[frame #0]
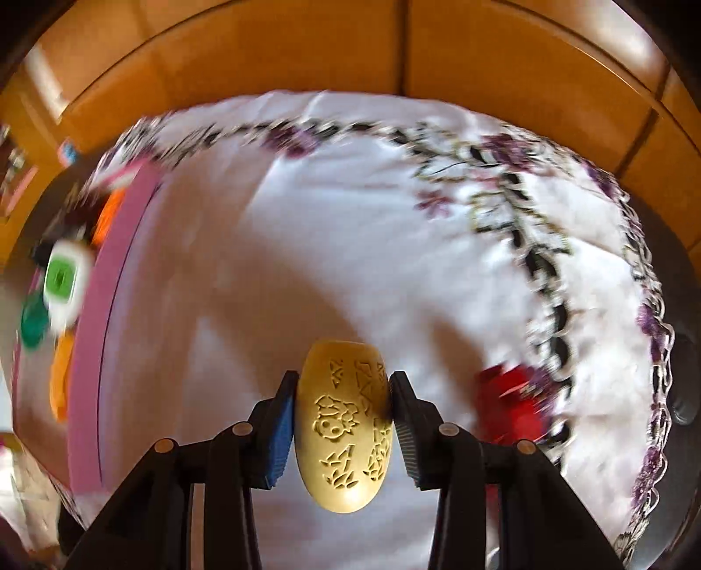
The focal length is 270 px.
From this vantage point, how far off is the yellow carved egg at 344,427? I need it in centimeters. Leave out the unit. 9.4
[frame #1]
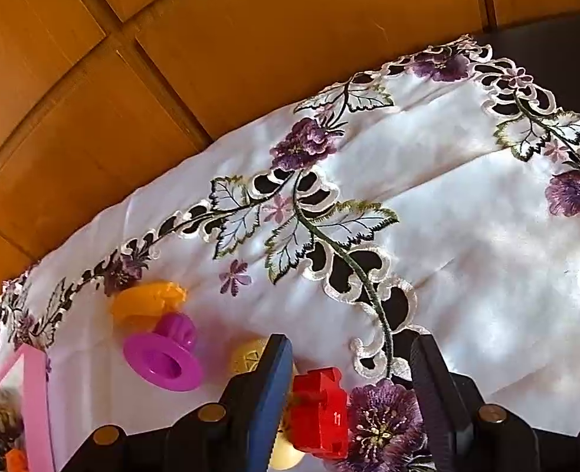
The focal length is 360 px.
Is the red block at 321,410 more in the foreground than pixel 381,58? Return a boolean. True
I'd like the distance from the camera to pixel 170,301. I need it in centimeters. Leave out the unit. 26.2
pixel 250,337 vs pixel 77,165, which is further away pixel 77,165
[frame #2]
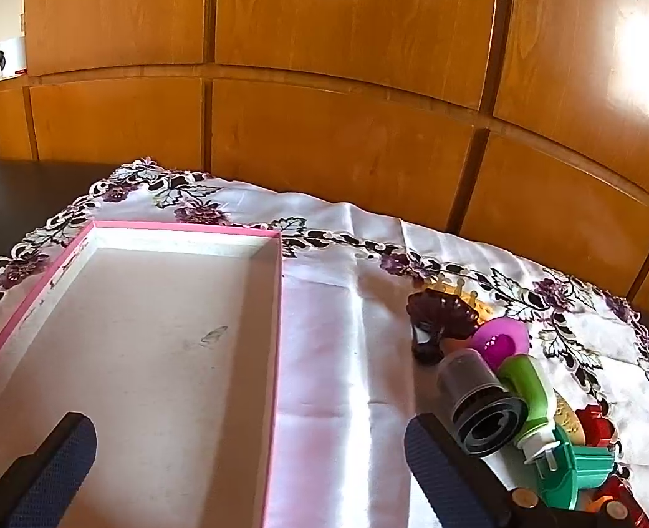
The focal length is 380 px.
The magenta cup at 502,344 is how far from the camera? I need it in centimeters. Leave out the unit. 29.2
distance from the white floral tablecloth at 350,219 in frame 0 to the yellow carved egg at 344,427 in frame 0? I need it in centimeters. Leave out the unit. 13.1
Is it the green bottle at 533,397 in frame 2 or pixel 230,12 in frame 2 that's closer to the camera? green bottle at 533,397 in frame 2
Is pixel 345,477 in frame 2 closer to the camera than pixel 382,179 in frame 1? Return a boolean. True
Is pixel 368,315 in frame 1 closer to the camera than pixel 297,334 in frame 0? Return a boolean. False
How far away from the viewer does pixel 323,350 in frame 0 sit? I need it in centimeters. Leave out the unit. 11.1
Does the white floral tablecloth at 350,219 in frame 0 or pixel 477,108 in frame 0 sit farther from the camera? pixel 477,108 in frame 0
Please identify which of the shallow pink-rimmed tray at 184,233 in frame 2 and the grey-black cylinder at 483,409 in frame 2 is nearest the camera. grey-black cylinder
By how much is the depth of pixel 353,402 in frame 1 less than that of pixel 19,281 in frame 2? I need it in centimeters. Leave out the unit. 10.3
